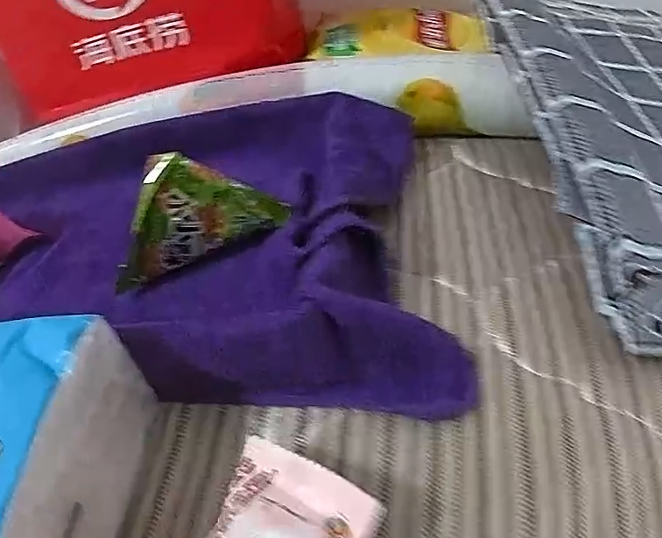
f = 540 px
does the camera sit more than 70 cm from the surface at x=136, y=106
Nope

the camera and the surface at x=145, y=404 more than 9 cm apart?
Yep

Which has more distance from the camera: the surface at x=485, y=286 or the surface at x=237, y=332?
The surface at x=485, y=286

The surface at x=548, y=198 is how far from the camera?
28.9 cm

what depth is the surface at x=427, y=499 at
15.8 cm

Has the surface at x=603, y=433 got more than 7 cm of space between it and the camera?
Yep

